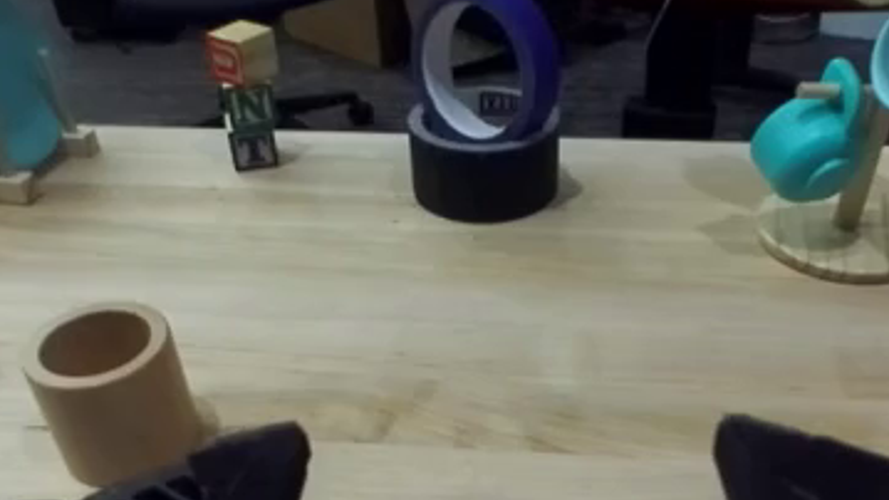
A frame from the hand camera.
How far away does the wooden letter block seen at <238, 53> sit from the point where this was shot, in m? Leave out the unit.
0.554
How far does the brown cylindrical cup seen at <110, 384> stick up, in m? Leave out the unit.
0.058
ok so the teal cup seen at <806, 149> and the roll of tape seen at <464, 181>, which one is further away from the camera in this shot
roll of tape
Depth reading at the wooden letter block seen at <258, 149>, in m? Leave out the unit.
0.600
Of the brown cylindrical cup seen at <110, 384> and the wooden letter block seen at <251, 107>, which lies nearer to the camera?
brown cylindrical cup
